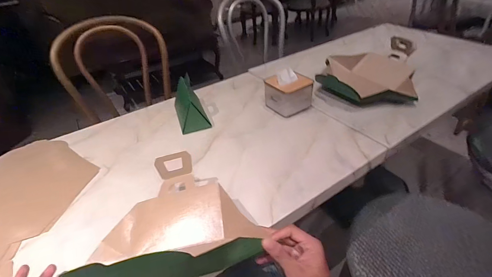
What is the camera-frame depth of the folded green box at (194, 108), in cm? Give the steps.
Edge pixels: (179, 77), (204, 129)
Real span across the line of sight ≈ 16.8 cm
Span in pixels = √((204 − 179)² + (129 − 77)²) = 58 px
Focal length ≈ 260 px
Distance from the camera = focal length × real span / span in pixels = 260 × 16.8 / 58 = 75.3 cm
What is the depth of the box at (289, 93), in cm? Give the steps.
Edge pixels: (264, 94), (312, 94)
Real span across the line of sight ≈ 14.3 cm
Span in pixels = 312 − 264 = 48 px
Distance from the camera = focal length × real span / span in pixels = 260 × 14.3 / 48 = 77.5 cm
